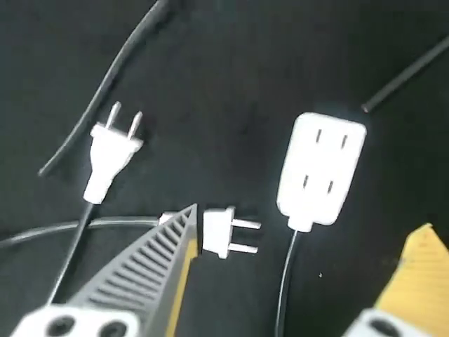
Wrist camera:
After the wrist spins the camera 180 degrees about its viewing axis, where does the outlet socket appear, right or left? Left
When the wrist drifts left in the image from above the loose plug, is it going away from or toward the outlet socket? Away from
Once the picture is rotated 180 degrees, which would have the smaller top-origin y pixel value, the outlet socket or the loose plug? The loose plug
